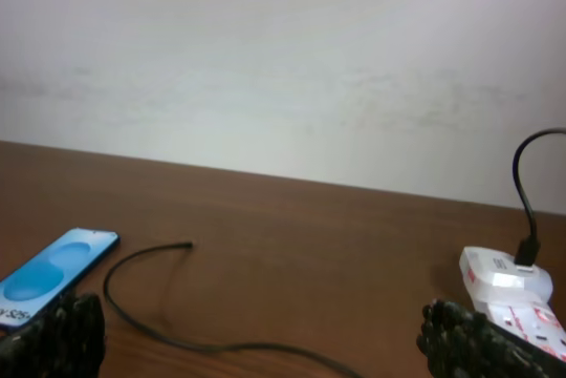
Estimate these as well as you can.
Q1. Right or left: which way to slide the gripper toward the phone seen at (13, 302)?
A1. Left

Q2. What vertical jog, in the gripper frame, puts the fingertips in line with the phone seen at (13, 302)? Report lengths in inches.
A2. 6.8 inches down

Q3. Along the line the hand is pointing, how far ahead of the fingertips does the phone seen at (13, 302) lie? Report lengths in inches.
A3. 7.3 inches

